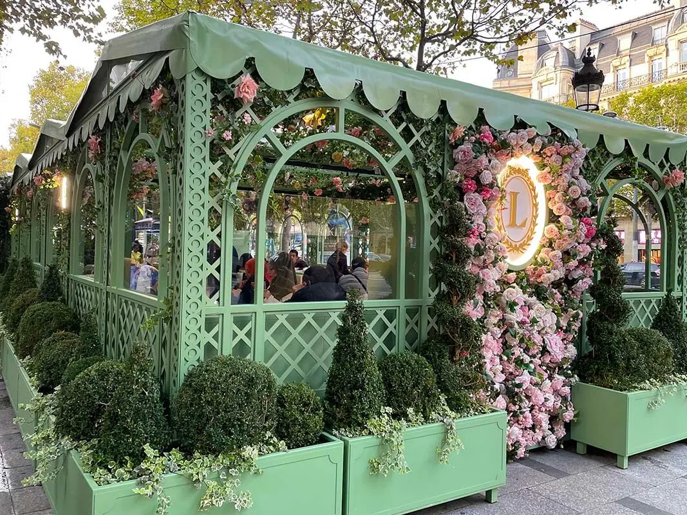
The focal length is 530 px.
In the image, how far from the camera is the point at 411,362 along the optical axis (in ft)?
13.2

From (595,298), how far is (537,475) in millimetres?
1887

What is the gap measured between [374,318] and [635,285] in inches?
209

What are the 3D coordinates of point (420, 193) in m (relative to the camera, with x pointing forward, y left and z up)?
(4.48, -0.65, 0.54)

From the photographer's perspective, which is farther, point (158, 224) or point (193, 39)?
point (158, 224)

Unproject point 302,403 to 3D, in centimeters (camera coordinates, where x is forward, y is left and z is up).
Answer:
(352, 27, -97)

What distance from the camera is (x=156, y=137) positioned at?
4092mm

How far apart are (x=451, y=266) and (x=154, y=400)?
8.05 ft

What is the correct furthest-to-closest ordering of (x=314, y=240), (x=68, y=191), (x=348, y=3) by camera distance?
1. (x=348, y=3)
2. (x=314, y=240)
3. (x=68, y=191)

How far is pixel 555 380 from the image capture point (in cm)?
522

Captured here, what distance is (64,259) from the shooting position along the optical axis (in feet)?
24.2

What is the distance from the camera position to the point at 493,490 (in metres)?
4.18

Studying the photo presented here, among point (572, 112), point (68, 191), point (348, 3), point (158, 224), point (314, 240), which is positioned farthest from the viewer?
point (348, 3)

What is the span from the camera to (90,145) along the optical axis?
523 centimetres

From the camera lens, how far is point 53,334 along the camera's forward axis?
18.0ft

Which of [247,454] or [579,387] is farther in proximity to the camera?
[579,387]

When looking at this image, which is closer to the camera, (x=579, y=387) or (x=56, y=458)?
(x=56, y=458)

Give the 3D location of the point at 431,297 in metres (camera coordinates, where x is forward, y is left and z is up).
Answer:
(4.58, -0.76, -0.34)

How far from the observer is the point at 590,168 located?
5.61 metres

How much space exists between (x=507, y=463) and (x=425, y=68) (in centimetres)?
871

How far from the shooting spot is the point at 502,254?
4.81 m

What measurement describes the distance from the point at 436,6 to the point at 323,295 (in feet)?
27.0

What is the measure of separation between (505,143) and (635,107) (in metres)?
24.4
